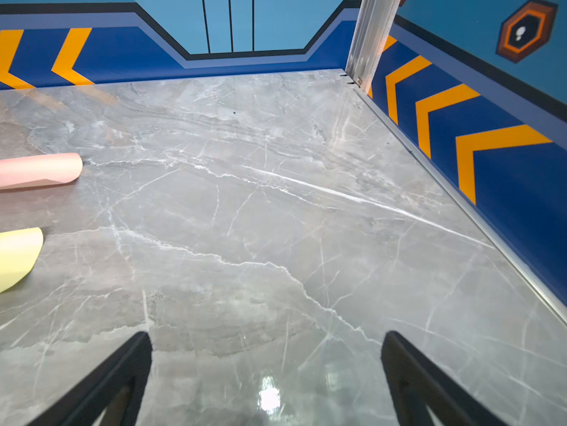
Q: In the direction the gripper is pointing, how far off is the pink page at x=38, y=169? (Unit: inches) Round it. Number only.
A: 6
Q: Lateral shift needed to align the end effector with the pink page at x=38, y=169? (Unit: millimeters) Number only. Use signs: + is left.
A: +212
